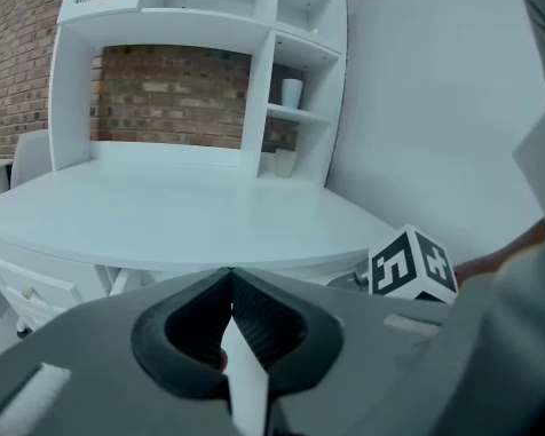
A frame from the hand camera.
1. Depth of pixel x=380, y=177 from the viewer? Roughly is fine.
0.81 metres
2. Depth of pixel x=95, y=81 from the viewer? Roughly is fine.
0.37 metres
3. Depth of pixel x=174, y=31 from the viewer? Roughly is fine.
0.32 metres
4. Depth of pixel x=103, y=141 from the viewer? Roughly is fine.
0.47 metres
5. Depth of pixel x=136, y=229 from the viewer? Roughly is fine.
0.22 metres
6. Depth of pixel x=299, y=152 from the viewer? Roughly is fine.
0.79 metres
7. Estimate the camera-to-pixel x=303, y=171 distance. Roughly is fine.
0.77 metres
